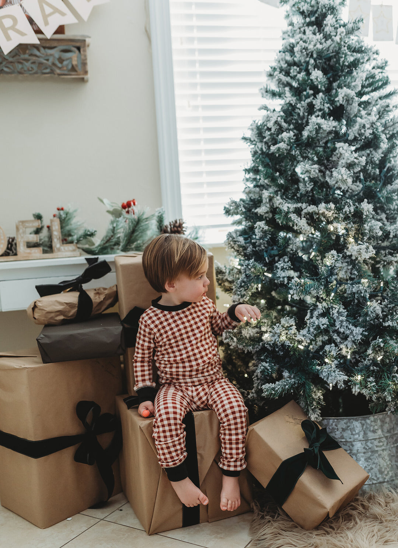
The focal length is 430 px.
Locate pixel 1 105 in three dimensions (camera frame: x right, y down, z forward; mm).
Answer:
(-754, -644, 1638)

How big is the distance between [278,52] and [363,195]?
1.64ft

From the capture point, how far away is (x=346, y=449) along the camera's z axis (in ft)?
3.92

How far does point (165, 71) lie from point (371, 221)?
1058mm

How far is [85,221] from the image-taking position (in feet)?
5.65

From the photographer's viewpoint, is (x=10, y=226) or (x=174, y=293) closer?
(x=174, y=293)

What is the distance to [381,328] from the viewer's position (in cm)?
120

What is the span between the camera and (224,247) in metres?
1.92

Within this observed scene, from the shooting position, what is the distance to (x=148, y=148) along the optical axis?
69.7 inches

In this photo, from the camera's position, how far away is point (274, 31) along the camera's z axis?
186 centimetres

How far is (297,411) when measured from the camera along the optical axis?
1.20 meters

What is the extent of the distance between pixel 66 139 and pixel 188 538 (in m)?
1.44

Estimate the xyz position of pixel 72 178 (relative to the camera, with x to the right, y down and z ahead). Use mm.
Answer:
(-506, -384, 1717)

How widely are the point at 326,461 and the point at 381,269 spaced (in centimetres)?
55

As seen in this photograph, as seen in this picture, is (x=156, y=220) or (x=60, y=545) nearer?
(x=60, y=545)

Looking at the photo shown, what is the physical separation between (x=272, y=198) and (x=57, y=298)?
70 cm

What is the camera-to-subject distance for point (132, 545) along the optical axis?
1.10 m

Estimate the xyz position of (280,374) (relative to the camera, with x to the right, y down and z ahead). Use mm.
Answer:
(250, 304, 1304)

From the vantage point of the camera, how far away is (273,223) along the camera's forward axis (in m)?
1.32

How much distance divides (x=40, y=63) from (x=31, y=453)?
133 cm

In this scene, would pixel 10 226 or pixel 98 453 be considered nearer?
pixel 98 453
